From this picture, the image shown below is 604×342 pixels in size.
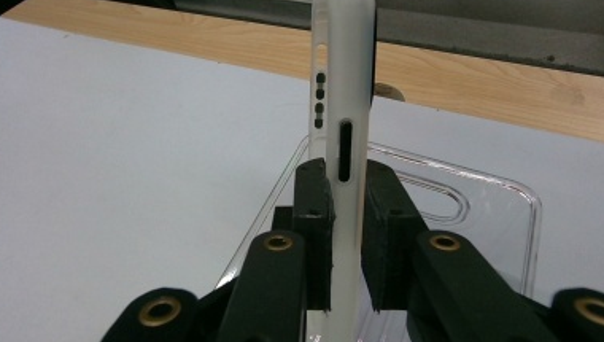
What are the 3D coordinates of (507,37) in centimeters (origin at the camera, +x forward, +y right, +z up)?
(122.1, 75.1, 48.7)

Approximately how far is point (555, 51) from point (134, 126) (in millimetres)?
1380

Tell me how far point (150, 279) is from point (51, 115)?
0.670ft

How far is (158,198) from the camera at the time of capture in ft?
0.794

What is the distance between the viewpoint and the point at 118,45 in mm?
366

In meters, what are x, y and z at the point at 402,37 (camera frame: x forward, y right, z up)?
(1.302, 0.388, 0.512)

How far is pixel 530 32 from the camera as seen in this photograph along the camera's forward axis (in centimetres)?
122.0

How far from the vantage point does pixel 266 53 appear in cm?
35.7

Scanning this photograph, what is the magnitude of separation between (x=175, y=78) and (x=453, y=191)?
10.04 inches

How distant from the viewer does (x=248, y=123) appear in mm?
273

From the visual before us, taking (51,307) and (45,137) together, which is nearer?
(51,307)

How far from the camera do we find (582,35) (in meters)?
1.175

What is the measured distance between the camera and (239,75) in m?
0.309

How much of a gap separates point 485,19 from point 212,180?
4.693 feet

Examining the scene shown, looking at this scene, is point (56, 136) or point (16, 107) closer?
point (56, 136)

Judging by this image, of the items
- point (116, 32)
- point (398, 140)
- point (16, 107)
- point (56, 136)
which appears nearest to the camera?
point (398, 140)

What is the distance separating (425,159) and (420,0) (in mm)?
1446

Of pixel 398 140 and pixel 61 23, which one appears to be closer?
pixel 398 140

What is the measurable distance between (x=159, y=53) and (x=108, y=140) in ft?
0.372

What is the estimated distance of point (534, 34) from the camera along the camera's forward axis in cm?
121.3

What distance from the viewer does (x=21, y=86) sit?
0.345 metres

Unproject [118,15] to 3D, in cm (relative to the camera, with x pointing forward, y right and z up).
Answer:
(44.8, -23.7, 20.2)

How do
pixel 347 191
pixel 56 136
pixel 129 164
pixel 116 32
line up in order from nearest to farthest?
pixel 347 191 → pixel 129 164 → pixel 56 136 → pixel 116 32
